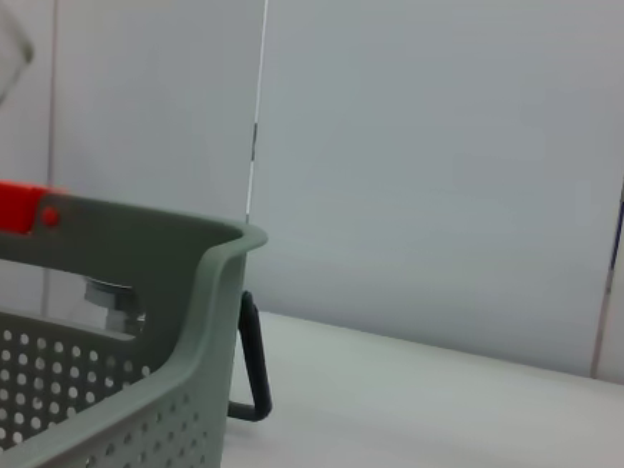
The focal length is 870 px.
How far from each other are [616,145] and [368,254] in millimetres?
273

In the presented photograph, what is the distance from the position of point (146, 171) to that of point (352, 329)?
30.4 cm

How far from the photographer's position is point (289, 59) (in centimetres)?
96.9

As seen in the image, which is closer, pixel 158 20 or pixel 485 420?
pixel 485 420

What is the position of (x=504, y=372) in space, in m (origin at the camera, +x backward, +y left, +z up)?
(-0.858, -0.186, -0.135)

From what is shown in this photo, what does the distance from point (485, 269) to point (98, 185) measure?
462mm

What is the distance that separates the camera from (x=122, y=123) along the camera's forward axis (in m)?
1.01

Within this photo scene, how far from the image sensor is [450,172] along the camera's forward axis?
0.93 metres

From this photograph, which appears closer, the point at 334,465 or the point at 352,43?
the point at 334,465

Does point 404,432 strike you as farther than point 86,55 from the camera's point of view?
No

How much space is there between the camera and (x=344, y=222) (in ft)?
3.20

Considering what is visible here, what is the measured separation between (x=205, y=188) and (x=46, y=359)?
590 millimetres

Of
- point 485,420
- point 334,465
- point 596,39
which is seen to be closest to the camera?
point 334,465

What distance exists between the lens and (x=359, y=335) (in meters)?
0.93

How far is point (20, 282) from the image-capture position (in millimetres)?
622

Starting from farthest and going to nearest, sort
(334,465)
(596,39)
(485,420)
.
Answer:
(596,39) > (485,420) > (334,465)

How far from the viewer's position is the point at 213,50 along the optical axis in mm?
969

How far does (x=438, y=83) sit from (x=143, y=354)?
604 mm

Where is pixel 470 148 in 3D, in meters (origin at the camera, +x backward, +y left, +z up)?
(-0.922, -0.164, 0.089)

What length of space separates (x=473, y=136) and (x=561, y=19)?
0.14m

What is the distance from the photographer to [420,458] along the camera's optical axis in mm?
630

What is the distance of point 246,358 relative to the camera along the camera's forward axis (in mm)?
603

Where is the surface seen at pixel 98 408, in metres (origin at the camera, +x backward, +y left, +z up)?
(-0.242, 0.060, -0.049)
